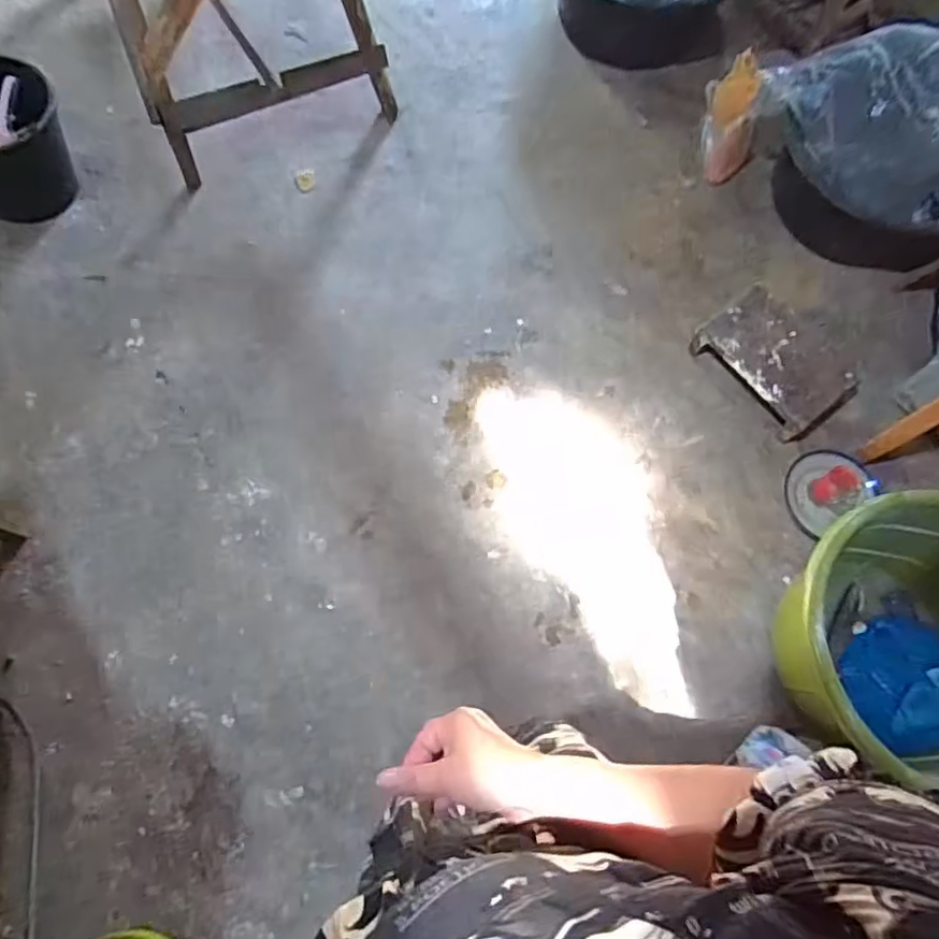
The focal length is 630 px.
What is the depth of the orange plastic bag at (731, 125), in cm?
156.2
